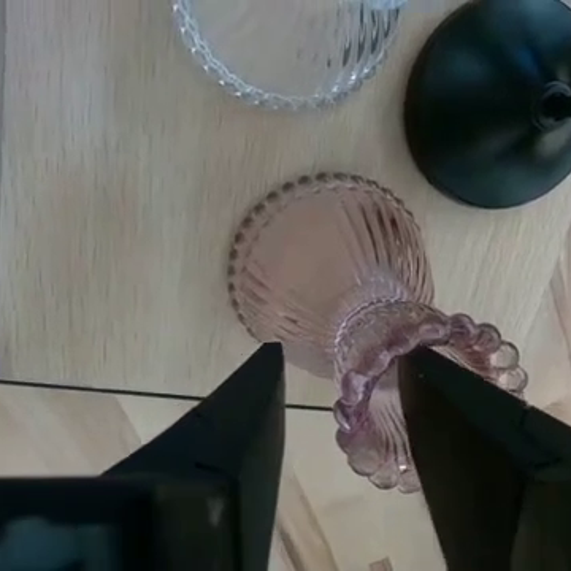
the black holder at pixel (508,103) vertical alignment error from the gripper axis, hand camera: 5.3 centimeters up.
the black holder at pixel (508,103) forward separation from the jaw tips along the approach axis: 7.5 centimeters.
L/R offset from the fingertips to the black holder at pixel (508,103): 5.4 centimeters right.
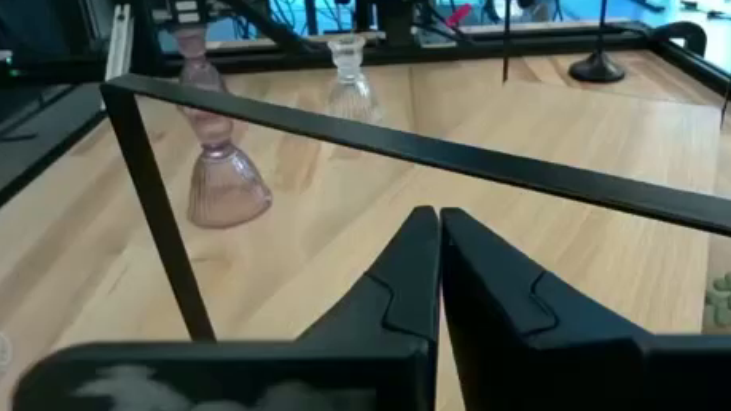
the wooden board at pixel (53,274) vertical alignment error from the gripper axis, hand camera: 15.6 centimeters down.
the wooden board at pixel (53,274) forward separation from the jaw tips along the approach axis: 21.5 centimeters.
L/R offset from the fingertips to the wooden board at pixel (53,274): 25.7 centimeters left.
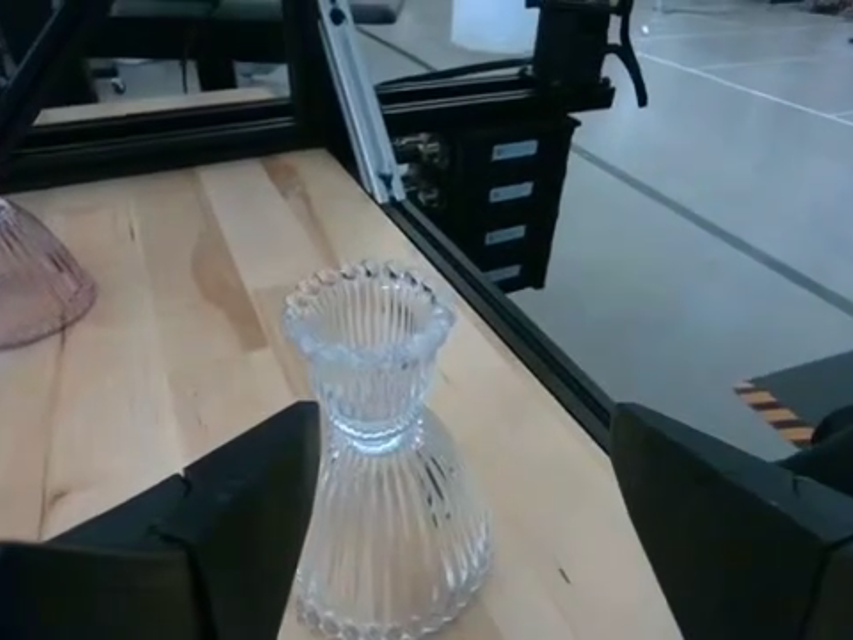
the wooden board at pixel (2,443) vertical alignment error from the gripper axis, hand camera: 5.8 centimeters down.
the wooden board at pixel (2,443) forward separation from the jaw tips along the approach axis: 8.7 centimeters.
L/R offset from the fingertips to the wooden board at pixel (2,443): 16.4 centimeters left.
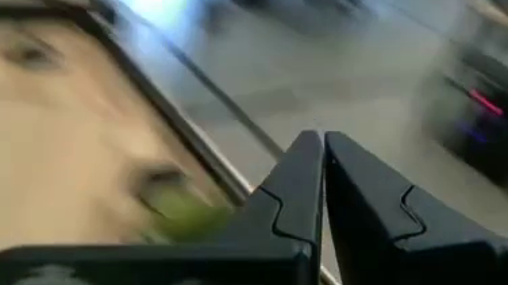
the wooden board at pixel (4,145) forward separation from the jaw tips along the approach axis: 27.8 centimeters.
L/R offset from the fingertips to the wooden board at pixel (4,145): 28.6 centimeters left.
